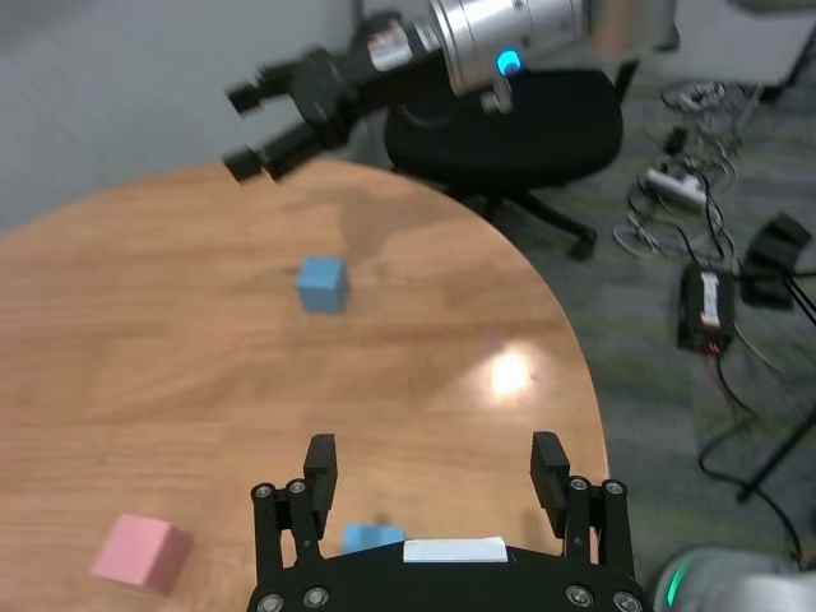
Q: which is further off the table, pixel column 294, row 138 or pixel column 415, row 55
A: Pixel column 415, row 55.
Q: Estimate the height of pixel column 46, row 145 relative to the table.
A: ~0.9 inches.
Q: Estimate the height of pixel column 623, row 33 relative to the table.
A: ~6.1 inches.
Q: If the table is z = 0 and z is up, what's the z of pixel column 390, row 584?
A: ~6.7 inches.
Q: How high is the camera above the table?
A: ~11.3 inches.
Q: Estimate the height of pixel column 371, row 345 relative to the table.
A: ~0.0 inches.
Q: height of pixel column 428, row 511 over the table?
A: ~0.0 inches.
